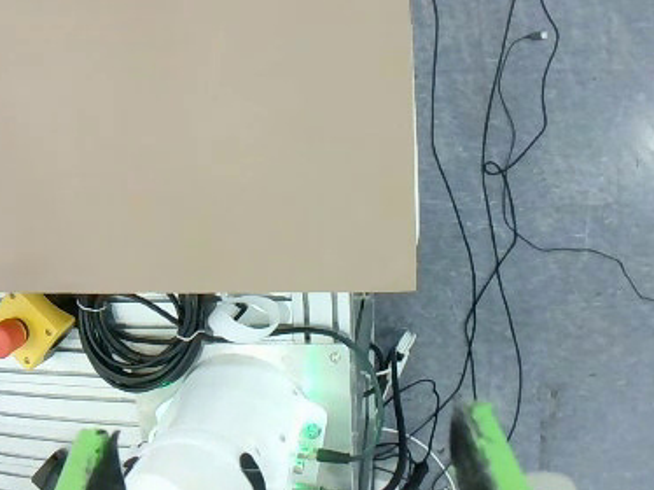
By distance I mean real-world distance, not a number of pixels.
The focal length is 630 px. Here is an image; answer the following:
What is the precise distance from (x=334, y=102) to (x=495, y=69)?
924 millimetres

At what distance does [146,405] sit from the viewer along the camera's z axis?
668 mm

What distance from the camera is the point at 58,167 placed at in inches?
19.52

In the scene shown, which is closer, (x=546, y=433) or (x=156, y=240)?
(x=156, y=240)

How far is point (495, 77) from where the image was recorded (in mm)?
1279

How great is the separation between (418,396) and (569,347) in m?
0.365

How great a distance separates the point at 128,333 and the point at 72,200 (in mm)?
202

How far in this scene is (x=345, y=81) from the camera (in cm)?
46.1

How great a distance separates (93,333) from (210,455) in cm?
24.5

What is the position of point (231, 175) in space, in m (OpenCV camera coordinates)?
(-0.074, -0.054, 0.483)

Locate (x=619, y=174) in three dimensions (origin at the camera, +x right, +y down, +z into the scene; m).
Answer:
(0.646, -0.157, 1.283)

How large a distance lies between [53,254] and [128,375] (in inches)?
7.16

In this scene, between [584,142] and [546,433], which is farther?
[546,433]

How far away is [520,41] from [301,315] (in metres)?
0.929

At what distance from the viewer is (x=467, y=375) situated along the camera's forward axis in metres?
1.394

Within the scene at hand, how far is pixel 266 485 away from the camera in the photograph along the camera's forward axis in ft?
1.683

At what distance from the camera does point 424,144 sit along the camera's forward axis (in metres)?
1.319

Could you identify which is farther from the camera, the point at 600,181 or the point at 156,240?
the point at 600,181

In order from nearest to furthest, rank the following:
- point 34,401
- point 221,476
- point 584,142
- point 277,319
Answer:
1. point 221,476
2. point 277,319
3. point 34,401
4. point 584,142

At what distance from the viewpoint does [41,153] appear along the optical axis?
19.49 inches

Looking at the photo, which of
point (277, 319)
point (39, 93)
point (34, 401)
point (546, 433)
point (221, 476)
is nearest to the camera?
point (221, 476)

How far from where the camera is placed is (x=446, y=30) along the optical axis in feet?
4.177

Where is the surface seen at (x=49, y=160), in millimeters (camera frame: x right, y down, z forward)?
(-234, -73, 495)
